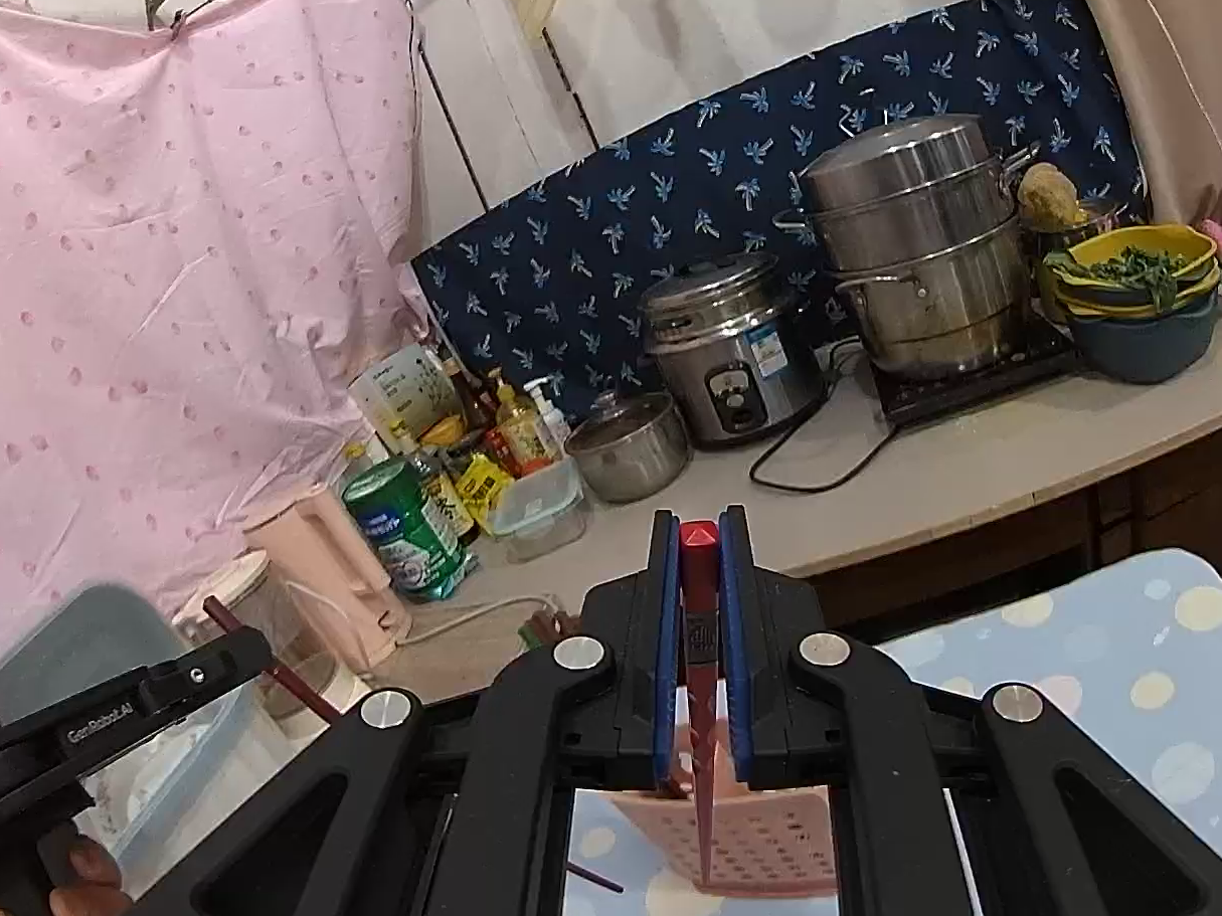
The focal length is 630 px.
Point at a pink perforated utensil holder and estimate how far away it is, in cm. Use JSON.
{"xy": [770, 838], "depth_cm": 28.5}
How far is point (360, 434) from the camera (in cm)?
103.7
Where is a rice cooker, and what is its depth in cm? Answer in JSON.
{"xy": [725, 343], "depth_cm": 89.7}
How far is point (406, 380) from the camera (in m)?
1.16
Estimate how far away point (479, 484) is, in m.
1.04
